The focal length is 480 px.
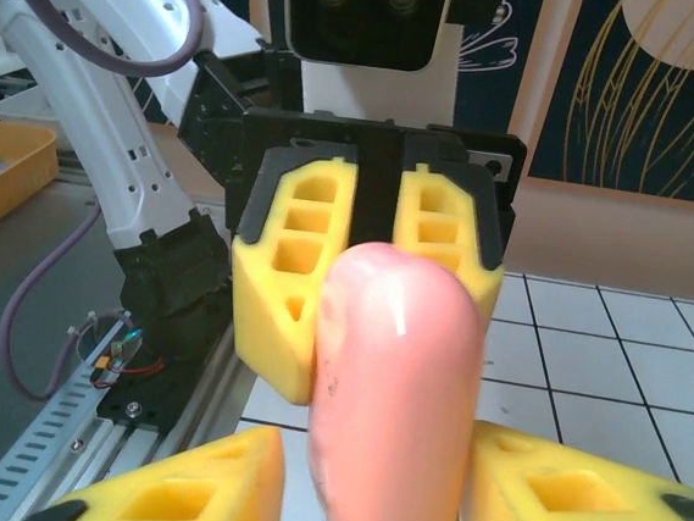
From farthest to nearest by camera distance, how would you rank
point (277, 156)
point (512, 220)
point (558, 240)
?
point (558, 240), point (512, 220), point (277, 156)

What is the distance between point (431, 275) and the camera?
0.073m

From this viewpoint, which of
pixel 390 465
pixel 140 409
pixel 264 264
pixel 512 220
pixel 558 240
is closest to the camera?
pixel 390 465

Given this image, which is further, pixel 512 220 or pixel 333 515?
pixel 512 220

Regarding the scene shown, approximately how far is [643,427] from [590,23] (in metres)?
0.450

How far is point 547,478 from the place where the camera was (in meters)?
0.068

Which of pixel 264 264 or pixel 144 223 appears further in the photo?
pixel 144 223

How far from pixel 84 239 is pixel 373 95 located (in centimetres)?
61.7

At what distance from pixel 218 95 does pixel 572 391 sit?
17.57 inches

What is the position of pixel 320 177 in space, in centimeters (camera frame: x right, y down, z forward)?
(-0.7, -2.2, 13.0)

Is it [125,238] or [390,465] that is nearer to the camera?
[390,465]

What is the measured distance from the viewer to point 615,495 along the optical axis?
6.2 centimetres

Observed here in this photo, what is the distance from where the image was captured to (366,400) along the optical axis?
7.2 centimetres

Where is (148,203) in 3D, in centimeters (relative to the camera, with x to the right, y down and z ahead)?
(-15.9, -4.6, 38.8)

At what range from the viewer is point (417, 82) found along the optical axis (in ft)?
0.497

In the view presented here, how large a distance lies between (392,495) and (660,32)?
2.180ft

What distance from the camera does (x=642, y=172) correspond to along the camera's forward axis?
637 mm

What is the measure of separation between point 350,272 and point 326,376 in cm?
2.0

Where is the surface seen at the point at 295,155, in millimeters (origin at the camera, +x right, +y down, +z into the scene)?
(-14, -29, 134)

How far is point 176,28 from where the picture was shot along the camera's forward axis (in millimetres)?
264

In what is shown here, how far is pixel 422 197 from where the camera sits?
13.0 centimetres

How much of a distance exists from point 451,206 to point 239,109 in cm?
16.4

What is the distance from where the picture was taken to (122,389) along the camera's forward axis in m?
0.441
